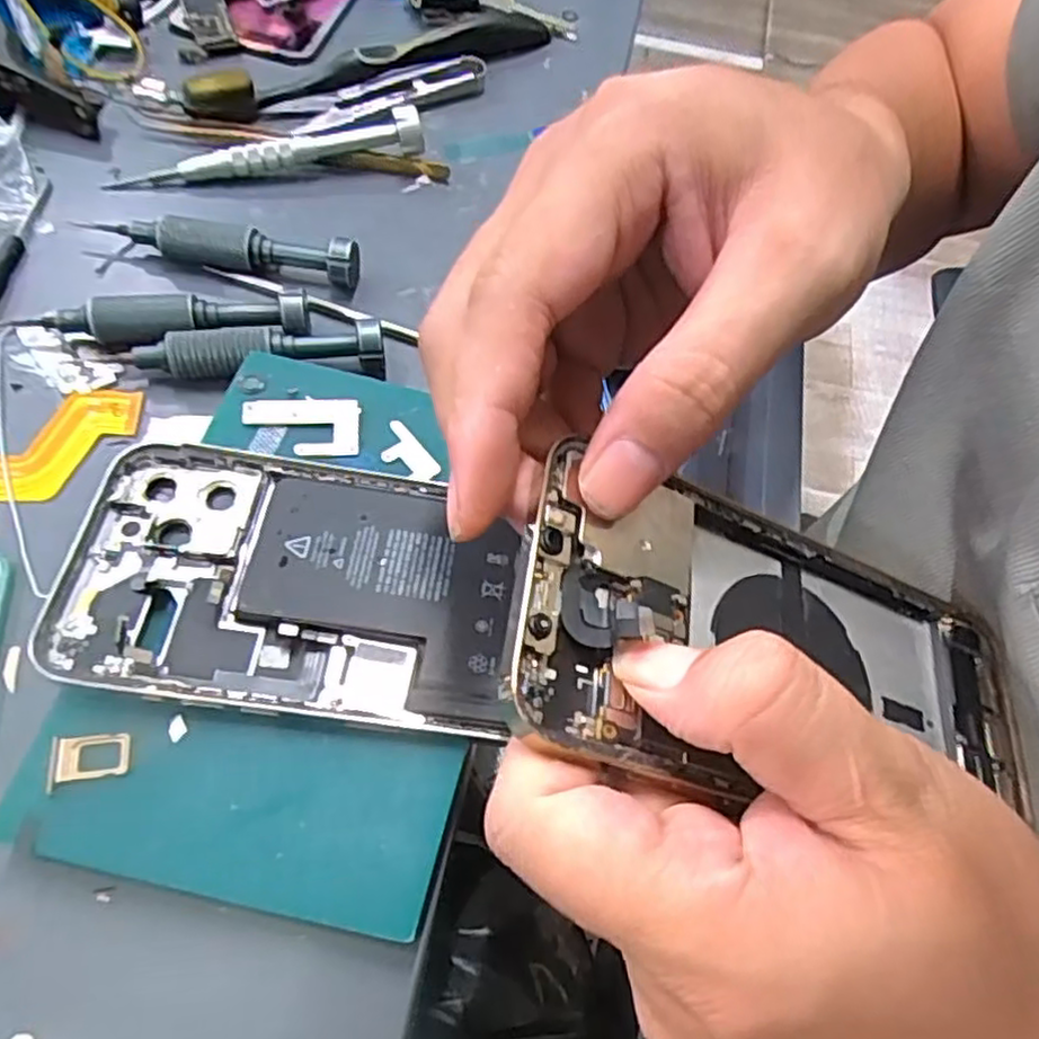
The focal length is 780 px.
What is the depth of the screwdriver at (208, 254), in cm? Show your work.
Edge pixels: (87, 229), (360, 267)
Physical size across the line of sight ≈ 10.6 cm
Size in pixels = sqrt((360 - 87)^2 + (267 - 229)^2) = 276 px
Depth = focal length * physical size / size in pixels = 780 * 10.6 / 276 = 30.0 cm
